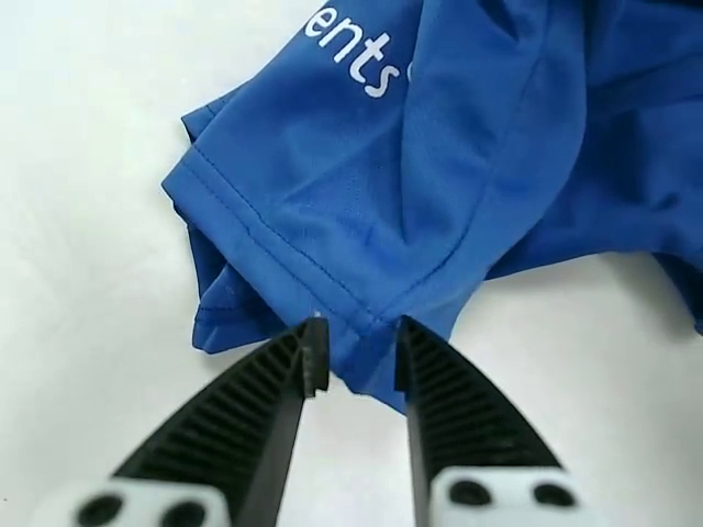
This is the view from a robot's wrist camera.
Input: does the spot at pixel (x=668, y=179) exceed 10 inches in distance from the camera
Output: No.
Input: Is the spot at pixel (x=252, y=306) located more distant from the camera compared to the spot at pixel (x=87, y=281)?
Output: No.
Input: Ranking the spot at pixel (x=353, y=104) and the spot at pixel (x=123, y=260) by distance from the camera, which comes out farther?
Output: spot at pixel (x=123, y=260)
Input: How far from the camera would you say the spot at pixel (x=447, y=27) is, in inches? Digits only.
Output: 6.4
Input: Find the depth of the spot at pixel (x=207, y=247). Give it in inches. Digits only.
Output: 8.4
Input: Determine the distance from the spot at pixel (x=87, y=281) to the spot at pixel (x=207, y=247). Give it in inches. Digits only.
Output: 2.6
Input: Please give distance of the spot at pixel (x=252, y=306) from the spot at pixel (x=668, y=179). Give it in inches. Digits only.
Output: 6.1
